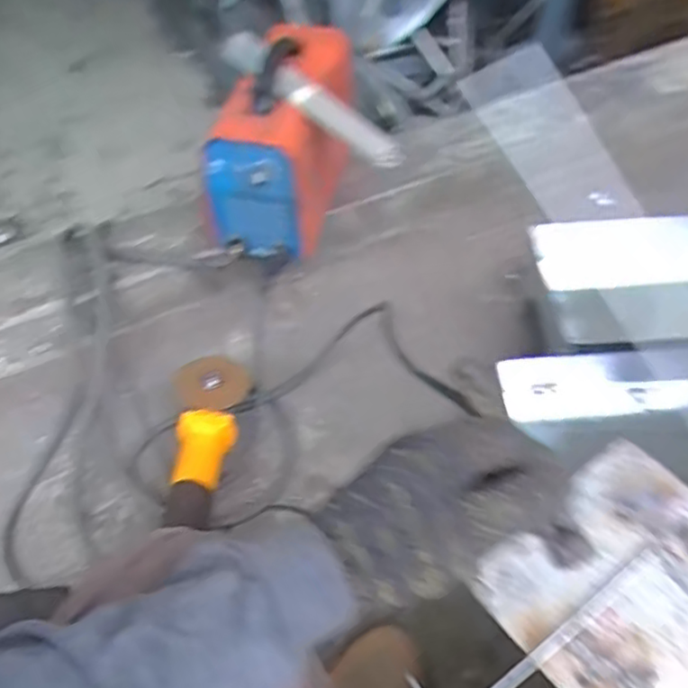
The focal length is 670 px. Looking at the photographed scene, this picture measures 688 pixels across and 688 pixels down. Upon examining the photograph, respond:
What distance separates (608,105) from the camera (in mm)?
1263

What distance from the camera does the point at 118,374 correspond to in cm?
103.9

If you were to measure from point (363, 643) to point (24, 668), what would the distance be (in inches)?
21.05

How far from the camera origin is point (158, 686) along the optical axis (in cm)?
27.6

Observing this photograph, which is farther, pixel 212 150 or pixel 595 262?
pixel 595 262

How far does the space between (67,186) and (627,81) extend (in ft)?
4.332

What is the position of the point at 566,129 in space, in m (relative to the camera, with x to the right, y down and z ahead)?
(0.416, -0.401, 1.245)

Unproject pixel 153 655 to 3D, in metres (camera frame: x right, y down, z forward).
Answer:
(-0.079, 0.130, 0.278)

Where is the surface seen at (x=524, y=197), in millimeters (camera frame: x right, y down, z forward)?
(329, -267, 1215)

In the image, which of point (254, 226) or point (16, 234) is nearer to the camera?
point (254, 226)

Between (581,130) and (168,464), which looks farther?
(581,130)

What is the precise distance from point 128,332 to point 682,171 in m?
1.060

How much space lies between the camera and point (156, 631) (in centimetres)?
28.1

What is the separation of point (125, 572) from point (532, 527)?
0.729 feet

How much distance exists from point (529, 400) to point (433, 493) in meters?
0.560

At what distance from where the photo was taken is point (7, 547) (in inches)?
34.66

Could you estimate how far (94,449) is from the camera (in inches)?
38.20

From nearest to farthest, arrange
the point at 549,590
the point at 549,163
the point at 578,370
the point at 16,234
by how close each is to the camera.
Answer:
the point at 549,590
the point at 578,370
the point at 549,163
the point at 16,234

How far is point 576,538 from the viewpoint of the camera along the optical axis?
0.427m

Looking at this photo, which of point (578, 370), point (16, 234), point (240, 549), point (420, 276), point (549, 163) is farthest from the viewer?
point (16, 234)

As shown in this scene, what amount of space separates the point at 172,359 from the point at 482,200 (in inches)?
24.29

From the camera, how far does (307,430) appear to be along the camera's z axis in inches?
37.63

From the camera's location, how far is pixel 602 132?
1255 mm
